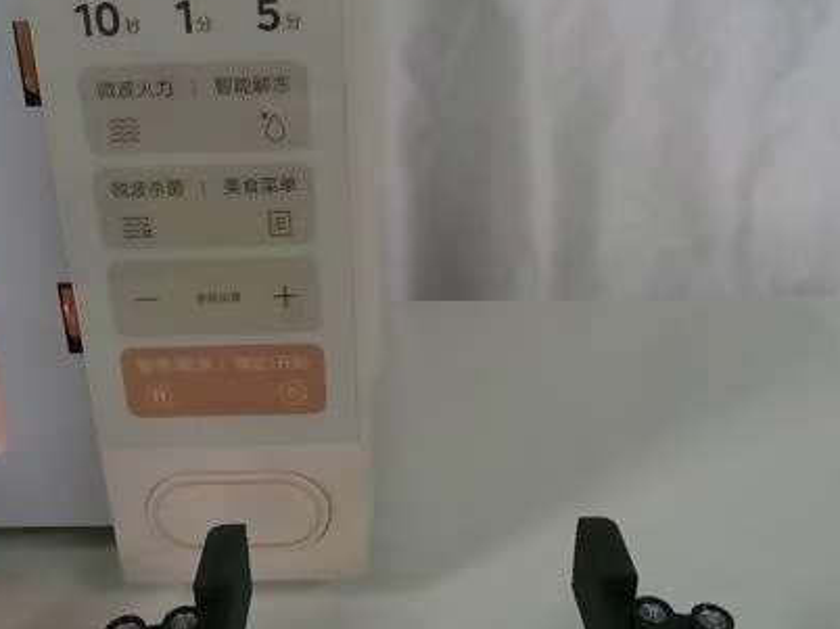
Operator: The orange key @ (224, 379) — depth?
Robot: 0.240 metres.
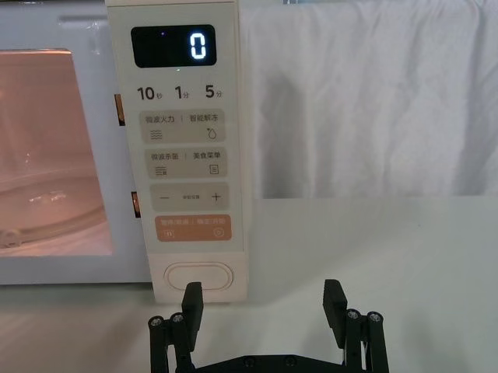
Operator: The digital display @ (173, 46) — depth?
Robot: 0.192 metres.
